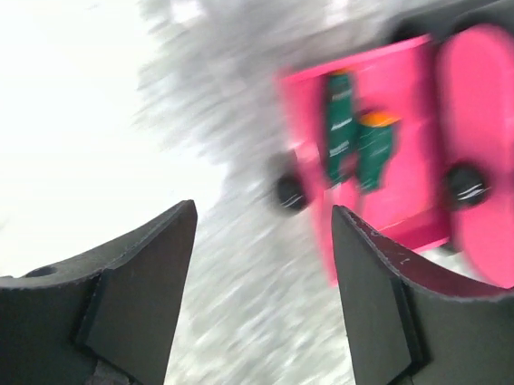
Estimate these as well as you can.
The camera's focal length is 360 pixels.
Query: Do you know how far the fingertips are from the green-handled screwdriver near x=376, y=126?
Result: 5.3 in from the fingertips.
